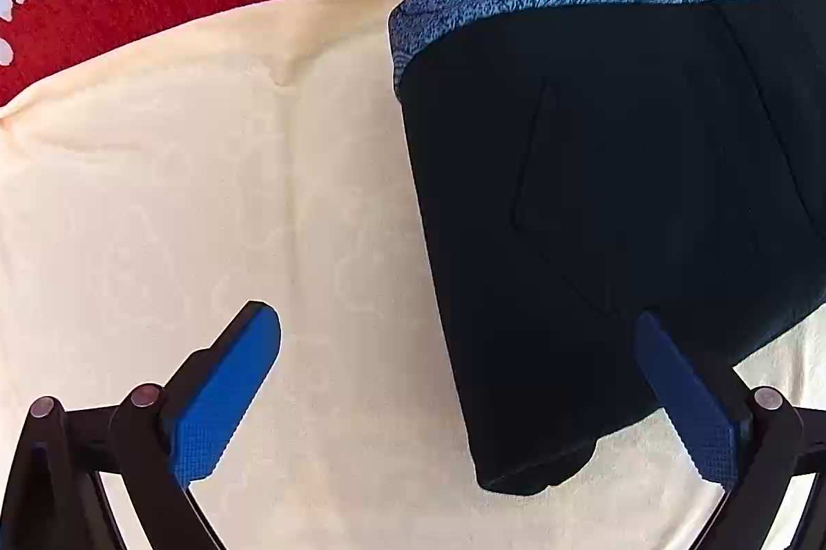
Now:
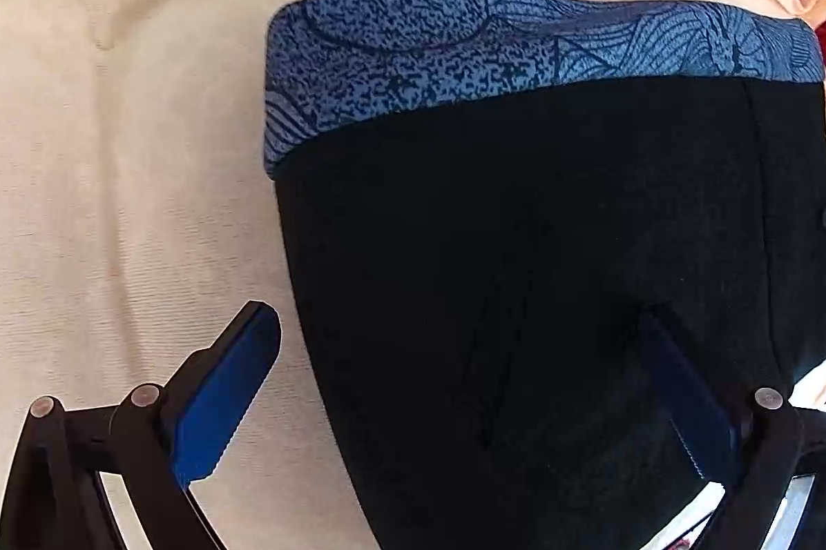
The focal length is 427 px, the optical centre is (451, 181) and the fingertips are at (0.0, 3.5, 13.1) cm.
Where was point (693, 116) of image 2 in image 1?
[667, 38]
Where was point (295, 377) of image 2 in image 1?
[416, 273]
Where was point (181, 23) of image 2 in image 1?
[332, 65]
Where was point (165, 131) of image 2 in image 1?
[327, 127]
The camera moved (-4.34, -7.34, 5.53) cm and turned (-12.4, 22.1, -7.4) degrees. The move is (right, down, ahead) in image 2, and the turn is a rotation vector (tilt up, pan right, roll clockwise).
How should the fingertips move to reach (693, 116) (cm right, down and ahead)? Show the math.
Match in image 1: (667, 38)
Lens distortion: noticeable, but triangulation still works here
Without the rotation = (667, 38) rotated by (12.4, -22.1, 7.4) degrees = (518, -31)
Disparity in x = 518 - 693 = -175 px
Pixels from centre = 518 - 451 = 67 px
Depth = (focal length * move right - pixels from centre * move ahead) / disparity = (427 * (-4.34) - 67 * 5.53) / (-175) = (-1853.18 - 370.51) / (-175) = -2223.69 / (-175) = 12.7 cm
Right of the camera ≈ 8.2 cm
Down from the camera ≈ -2.2 cm
Offset = (right, down, depth) - fingertips = (8.2, -2.2, 12.7) - (0.0, 3.5, 13.1) = (8.2, -5.7, -0.4) cm
If I closed now, would that point be between the fingertips? no
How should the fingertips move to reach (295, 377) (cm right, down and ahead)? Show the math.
Match in image 1: (416, 273)
Lens distortion: too large to triangulate
Estimated depth ≈ 12.8 cm
Right of the camera ≈ -5.3 cm
Down from the camera ≈ 6.7 cm
Offset = (right, down, depth) - fingertips = (-5.3, 6.7, 12.8) - (0.0, 3.5, 13.1) = (-5.3, 3.2, -0.3) cm
If I closed now, would that point be between the fingertips? no
